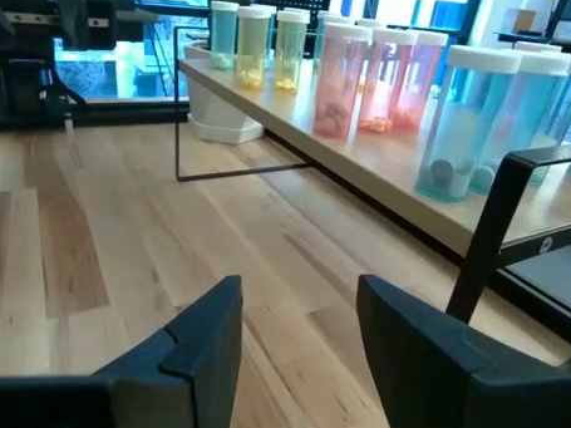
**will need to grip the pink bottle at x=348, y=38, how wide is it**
Something like 2.2 centimetres.

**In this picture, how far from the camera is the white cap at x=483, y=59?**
I'd say 15.1 centimetres.

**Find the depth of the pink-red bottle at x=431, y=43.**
I'd estimate 25.0 centimetres.

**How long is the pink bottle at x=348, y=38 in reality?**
About 6.0 centimetres, I think.

